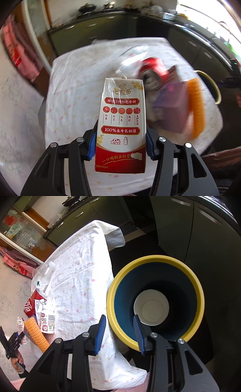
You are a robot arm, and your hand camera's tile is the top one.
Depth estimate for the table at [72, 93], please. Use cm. 24.7cm
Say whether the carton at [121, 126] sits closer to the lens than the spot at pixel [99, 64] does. Yep
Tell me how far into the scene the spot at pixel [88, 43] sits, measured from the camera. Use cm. 126.0cm
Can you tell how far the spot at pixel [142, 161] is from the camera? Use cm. 7.5cm
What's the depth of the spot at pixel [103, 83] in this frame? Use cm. 26.3cm
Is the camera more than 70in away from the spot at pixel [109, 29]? Nope
